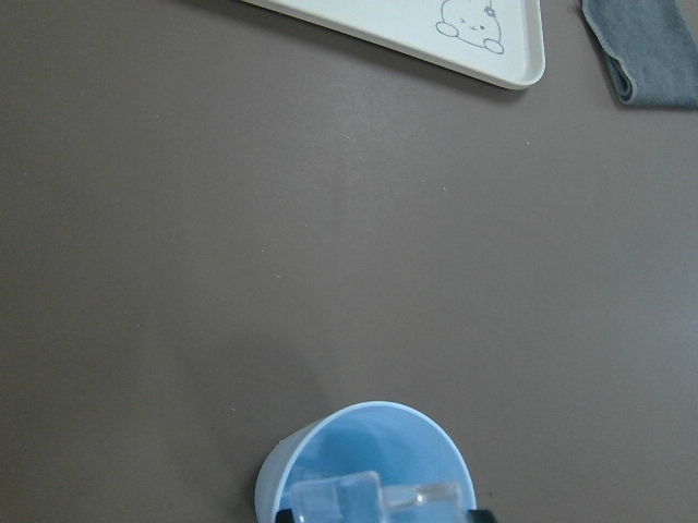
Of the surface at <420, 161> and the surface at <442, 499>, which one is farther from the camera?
The surface at <420, 161>, by depth.

